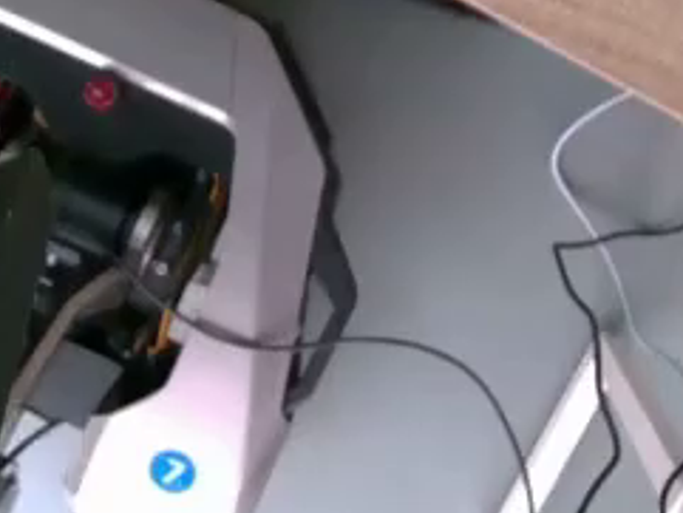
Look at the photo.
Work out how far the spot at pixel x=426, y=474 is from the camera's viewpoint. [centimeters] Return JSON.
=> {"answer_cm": 120.8}
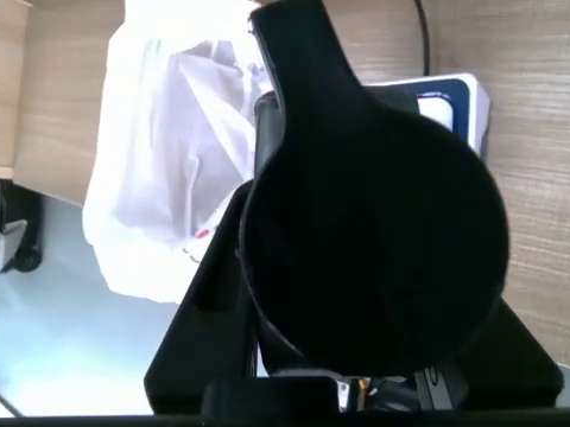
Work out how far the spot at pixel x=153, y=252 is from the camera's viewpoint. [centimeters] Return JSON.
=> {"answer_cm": 45.2}
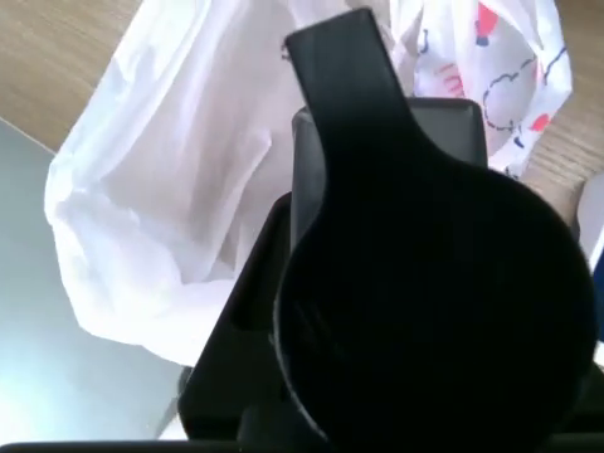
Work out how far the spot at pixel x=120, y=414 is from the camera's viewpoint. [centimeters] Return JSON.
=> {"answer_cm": 127.0}
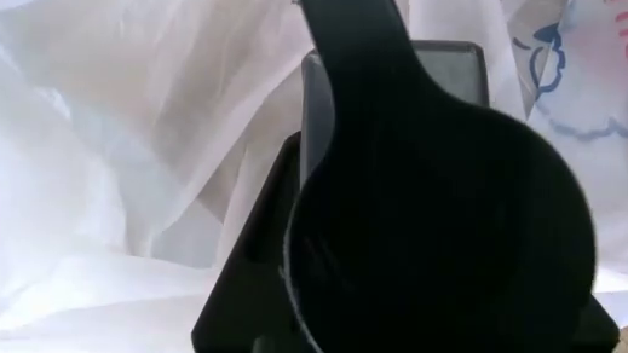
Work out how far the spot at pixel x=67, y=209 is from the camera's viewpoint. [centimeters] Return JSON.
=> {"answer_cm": 14.9}
